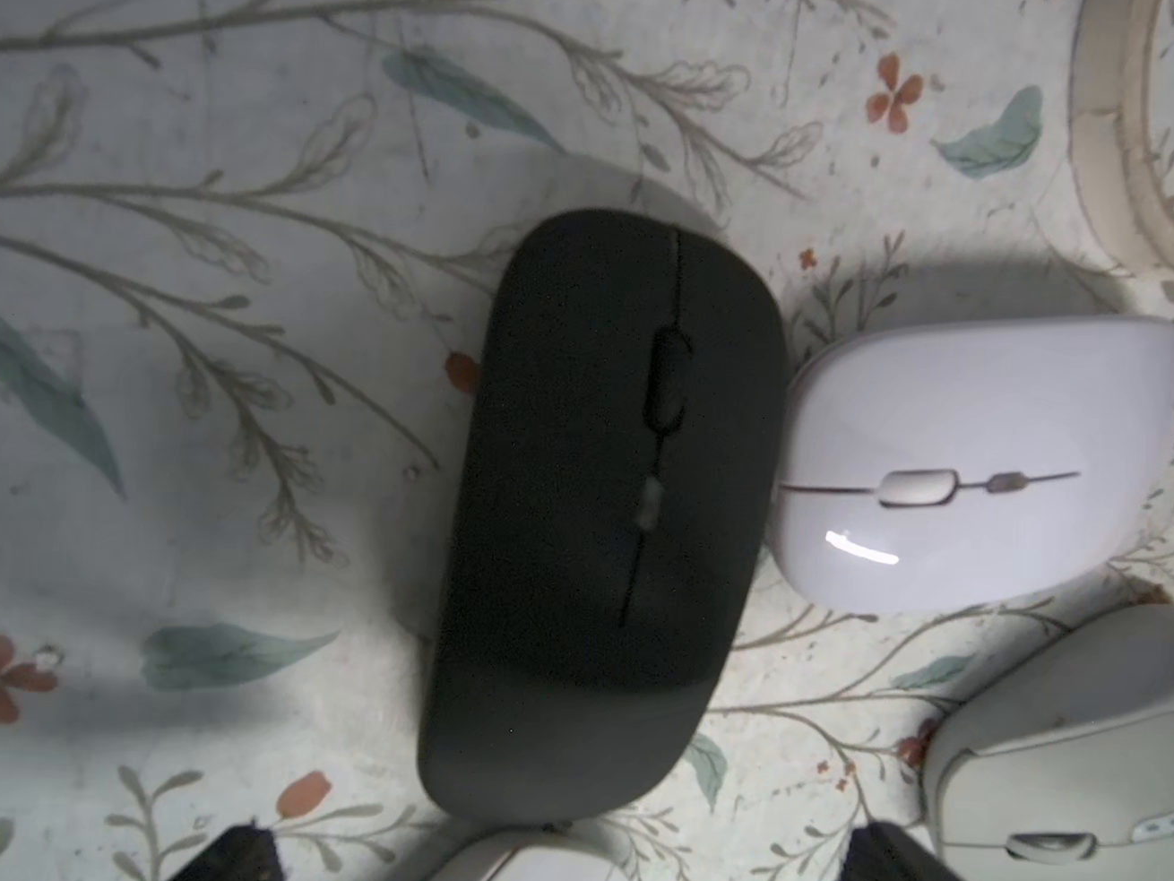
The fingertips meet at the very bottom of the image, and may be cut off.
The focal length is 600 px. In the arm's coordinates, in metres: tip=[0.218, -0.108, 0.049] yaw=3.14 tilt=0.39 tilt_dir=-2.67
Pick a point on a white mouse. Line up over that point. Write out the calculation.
White mouse: at (968, 470)
Spot straight below the gripper: (520, 775)
Offset right in the image: about 0.090 m
Offset up in the image: about 0.048 m
Image right, in the arm's axes = (cos(yaw), sin(yaw)) = (cos(3.14), sin(3.14)) = (-1.000, 0.002)
Image up, in the arm's axes = (-sin(yaw), cos(yaw)) = (-0.002, -1.000)
Move = offset right * image right + offset up * image up = 0.090 * (-1.000, 0.002) + 0.048 * (-0.002, -1.000) = (-0.090, -0.048) m
Goal = tip + move = (0.218, -0.108) + (-0.090, -0.048) = (0.128, -0.156) m
Distance to move = sqrt((-0.090)^2 + (-0.048)^2) = 0.102 m
Lined up before moving (within 0.02 m)? 0.102 >= 0.02, so no
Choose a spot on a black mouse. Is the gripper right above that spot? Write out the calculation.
Black mouse: at (611, 515)
Spot straight below the gripper: (520, 775)
Offset right in the image: about 0.015 m
Offset up in the image: about 0.047 m
Image right, in the arm's axes = (cos(yaw), sin(yaw)) = (cos(3.14), sin(3.14)) = (-1.000, 0.002)
Image up, in the arm's axes = (-sin(yaw), cos(yaw)) = (-0.002, -1.000)
Move = offset right * image right + offset up * image up = 0.015 * (-1.000, 0.002) + 0.047 * (-0.002, -1.000) = (-0.015, -0.047) m
Goal = tip + move = (0.218, -0.108) + (-0.015, -0.047) = (0.203, -0.155) m
Distance to move = sqrt((-0.015)^2 + (-0.047)^2) = 0.049 m
Lined up (within 0.02 m)? 0.049 >= 0.02, so no
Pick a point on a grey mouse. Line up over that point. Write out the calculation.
Grey mouse: at (1081, 758)
Spot straight below the gripper: (520, 775)
Offset right in the image: about 0.140 m
Offset up in the image: about -0.024 m, after correcting for the viewing angle (in raw pixels, the point is above the landing spot)
Image right, in the arm's axes = (cos(yaw), sin(yaw)) = (cos(3.14), sin(3.14)) = (-1.000, 0.002)
Image up, in the arm's axes = (-sin(yaw), cos(yaw)) = (-0.002, -1.000)
Move = offset right * image right + offset up * image up = 0.140 * (-1.000, 0.002) + (-0.024) * (-0.002, -1.000) = (-0.140, 0.024) m
Goal = tip + move = (0.218, -0.108) + (-0.140, 0.024) = (0.078, -0.084) m
Distance to move = sqrt((-0.140)^2 + 0.024^2) = 0.142 m
Lined up before moving (within 0.02 m)? 0.142 >= 0.02, so no
